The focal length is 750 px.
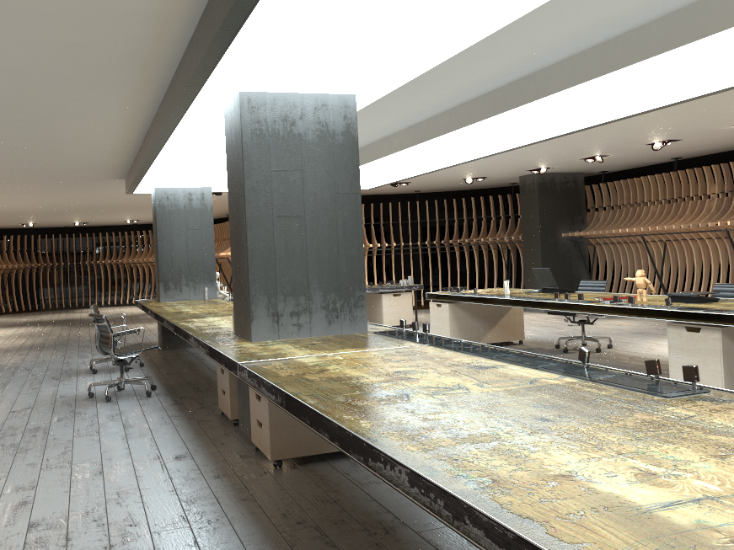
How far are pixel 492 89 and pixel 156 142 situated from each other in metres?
3.29

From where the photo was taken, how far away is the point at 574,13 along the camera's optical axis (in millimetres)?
4661

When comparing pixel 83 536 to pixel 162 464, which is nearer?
pixel 83 536

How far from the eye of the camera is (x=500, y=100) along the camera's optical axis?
6.68 meters

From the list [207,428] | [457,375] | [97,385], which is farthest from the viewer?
[97,385]

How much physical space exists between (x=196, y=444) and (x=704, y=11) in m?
4.44

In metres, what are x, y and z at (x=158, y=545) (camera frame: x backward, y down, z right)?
(-3.56, 1.28, -0.99)

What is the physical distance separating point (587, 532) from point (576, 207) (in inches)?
559

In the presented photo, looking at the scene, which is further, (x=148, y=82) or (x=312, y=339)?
(x=148, y=82)

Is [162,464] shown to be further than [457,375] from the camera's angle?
Yes

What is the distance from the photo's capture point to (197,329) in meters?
6.52

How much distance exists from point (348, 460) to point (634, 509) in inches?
133

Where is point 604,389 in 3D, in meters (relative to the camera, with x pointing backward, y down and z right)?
(-3.01, 0.45, 0.94)

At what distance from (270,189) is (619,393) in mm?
3140

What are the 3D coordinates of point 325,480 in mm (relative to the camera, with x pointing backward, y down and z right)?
(-4468, 1216, -245)

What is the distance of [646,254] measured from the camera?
14.1 meters

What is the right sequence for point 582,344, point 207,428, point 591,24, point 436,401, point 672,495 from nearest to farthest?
1. point 672,495
2. point 436,401
3. point 591,24
4. point 207,428
5. point 582,344

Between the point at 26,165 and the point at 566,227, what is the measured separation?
998 cm

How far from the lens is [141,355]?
1100 cm

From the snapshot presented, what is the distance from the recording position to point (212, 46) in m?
4.14

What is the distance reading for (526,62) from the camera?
5842 millimetres

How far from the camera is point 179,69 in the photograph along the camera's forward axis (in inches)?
209

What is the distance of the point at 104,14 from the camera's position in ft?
13.8
